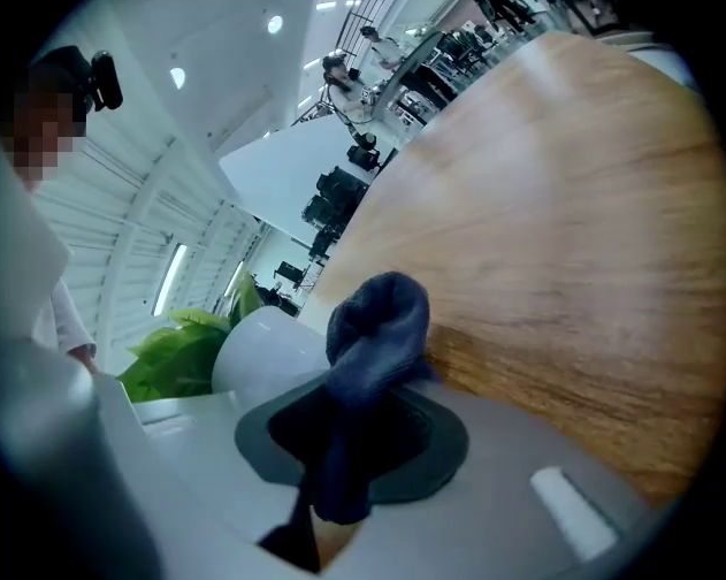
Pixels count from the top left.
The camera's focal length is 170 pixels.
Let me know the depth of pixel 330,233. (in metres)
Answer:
1.80 metres
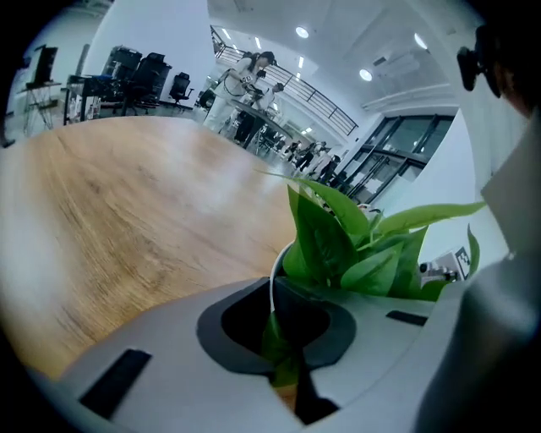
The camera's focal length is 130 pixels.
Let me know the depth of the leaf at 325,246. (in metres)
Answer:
0.09 metres
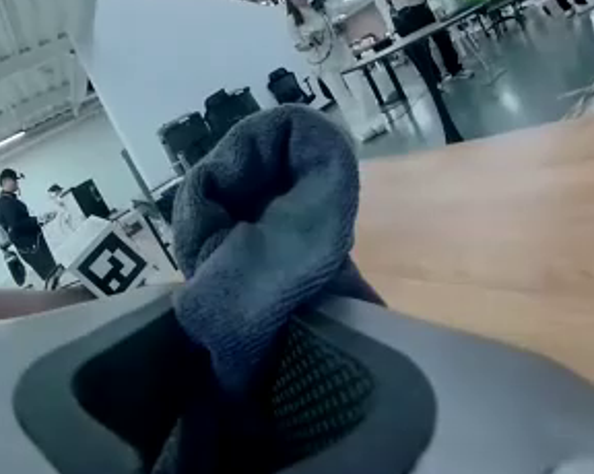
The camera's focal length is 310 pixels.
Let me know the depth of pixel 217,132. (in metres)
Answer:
3.37 metres
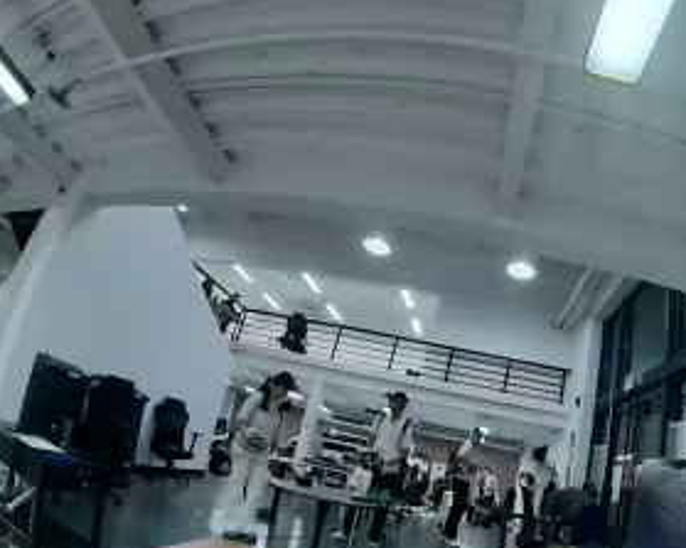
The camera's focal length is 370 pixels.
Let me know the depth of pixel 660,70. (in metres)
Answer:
1.12 metres
